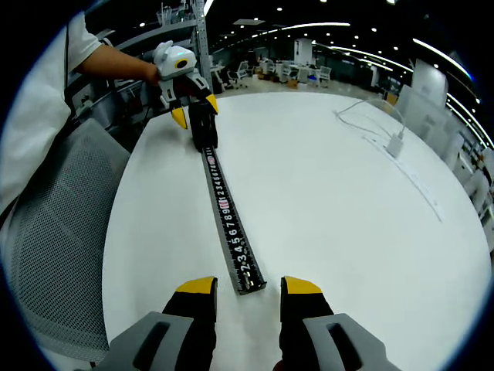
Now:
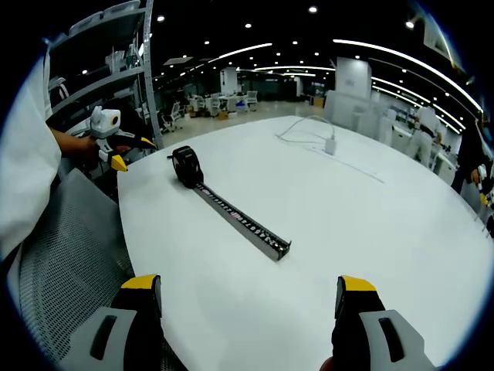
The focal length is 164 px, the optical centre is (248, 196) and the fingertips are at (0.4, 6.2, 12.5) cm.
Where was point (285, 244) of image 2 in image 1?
[259, 279]
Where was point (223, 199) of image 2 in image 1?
[223, 176]
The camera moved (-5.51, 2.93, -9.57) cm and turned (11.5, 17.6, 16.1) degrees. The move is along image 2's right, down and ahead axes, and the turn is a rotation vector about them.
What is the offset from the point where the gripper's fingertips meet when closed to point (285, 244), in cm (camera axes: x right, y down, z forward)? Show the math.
Same point in image 1: (259, 279)
Lens distortion: small
Corrected for the turn = (259, 279) rotated by (-11.5, -17.6, -16.1) degrees = (238, 326)
Parallax in y = 326 − 244 = 82 px
Pixels from centre = 326 − 196 = 130 px
Depth = (focal length × move down − pixels from centre × move ahead) / parallax = (164 × 2.93 − 130 × (-9.57)) / 82 = (480.52 − (-1244.1)) / 82 = 1724.62 / 82 = 21.0 cm
Right of the camera ≈ 4.9 cm
Down from the camera ≈ 6.4 cm
Offset = (right, down, depth) − fingertips = (4.9, 6.4, 21.0) − (0.4, 6.2, 12.5) = (4.5, 0.2, 8.5) cm
Between the fingers? no
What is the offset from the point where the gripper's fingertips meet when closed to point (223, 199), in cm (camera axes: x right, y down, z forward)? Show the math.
Same point in image 1: (223, 176)
Lens distortion: small
Corrected for the turn = (223, 176) rotated by (-11.5, -17.6, -16.1) degrees = (167, 225)
Parallax in x = 167 − 223 = -56 px
Pixels from centre = 167 − 248 = -81 px
Depth = (focal length × move right − pixels from centre × move ahead) / parallax = (164 × (-5.51) − (-81) × (-9.57)) / (-56) = (-903.64 − 775.17) / (-56) = -1678.81 / (-56) = 30.0 cm
Right of the camera = (x − centre x) × depth / focal length = (223 − 248) × 30.0 / 164 = -4.6 cm
Down from the camera = (y − centre y) × depth / focal length = (199 − 196) × 30.0 / 164 = 0.5 cm
Offset = (right, down, depth) − fingertips = (-4.6, 0.5, 30.0) − (0.4, 6.2, 12.5) = (-5.0, -5.7, 17.5) cm
Between the fingers? no
